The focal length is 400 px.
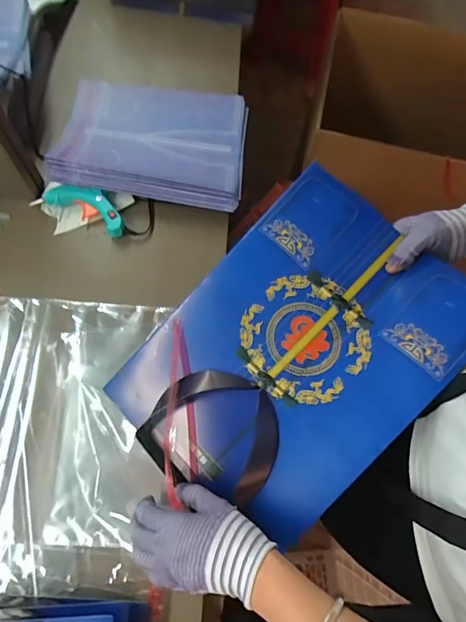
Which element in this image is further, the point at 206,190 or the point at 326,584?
the point at 326,584

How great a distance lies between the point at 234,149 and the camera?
2.225 feet

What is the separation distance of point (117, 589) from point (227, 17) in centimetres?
106.0

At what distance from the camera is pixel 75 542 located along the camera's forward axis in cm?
46.6

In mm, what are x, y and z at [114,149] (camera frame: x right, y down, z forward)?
(-193, -262, 649)

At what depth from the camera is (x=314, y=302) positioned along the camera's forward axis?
0.471 m

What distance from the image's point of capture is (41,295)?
62.2cm

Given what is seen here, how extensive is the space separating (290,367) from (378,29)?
102.4cm

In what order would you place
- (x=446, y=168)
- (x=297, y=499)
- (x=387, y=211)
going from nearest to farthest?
1. (x=297, y=499)
2. (x=446, y=168)
3. (x=387, y=211)

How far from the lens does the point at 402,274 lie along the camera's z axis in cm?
45.4

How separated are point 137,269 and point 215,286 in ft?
0.628

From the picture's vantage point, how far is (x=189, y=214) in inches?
24.84

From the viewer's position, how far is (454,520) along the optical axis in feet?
1.106

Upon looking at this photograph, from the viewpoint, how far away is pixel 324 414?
1.472 feet

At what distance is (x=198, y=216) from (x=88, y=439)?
36.0 centimetres

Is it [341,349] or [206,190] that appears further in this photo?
[206,190]

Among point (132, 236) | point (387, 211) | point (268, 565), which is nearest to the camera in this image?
point (268, 565)

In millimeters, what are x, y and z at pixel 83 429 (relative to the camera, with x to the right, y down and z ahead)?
(-192, 152, 515)

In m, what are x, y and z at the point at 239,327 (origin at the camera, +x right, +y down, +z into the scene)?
(0.008, 0.020, 0.487)

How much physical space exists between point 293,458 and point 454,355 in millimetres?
204

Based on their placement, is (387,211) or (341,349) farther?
(387,211)

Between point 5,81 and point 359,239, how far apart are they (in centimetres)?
57.0

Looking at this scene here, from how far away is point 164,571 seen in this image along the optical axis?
1.231ft
